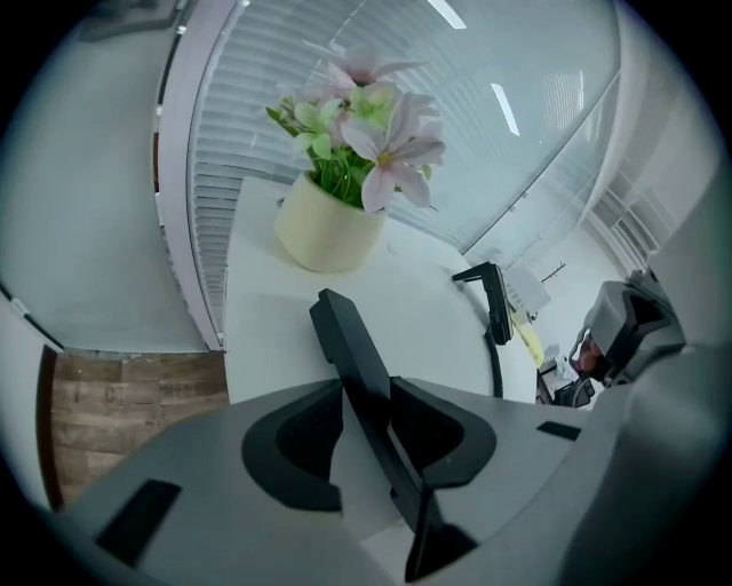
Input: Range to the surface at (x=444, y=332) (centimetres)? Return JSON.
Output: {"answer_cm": 25.6}
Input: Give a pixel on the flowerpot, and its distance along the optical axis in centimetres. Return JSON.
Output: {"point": [327, 229], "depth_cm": 15.5}
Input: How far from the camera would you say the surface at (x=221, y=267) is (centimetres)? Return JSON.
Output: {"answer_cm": 37.5}
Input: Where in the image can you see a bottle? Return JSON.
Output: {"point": null}
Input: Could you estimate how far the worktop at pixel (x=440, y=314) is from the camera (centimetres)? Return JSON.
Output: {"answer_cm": 28.4}
